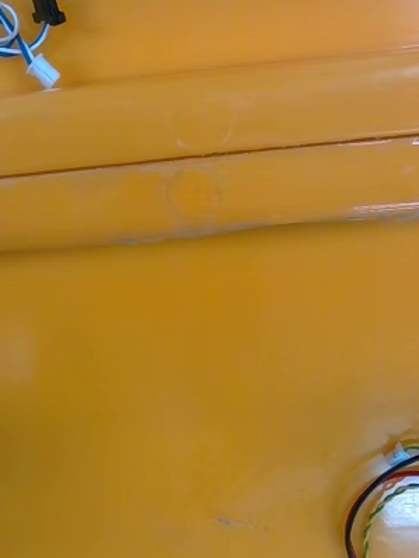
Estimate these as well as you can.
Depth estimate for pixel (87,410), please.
0.20 m.
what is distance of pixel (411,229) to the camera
0.19 m.
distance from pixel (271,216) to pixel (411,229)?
0.05 m.
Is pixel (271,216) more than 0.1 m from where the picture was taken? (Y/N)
Y.
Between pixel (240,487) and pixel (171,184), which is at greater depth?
Pixel (240,487).
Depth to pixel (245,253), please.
0.19 m.
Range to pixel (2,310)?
0.19 m.
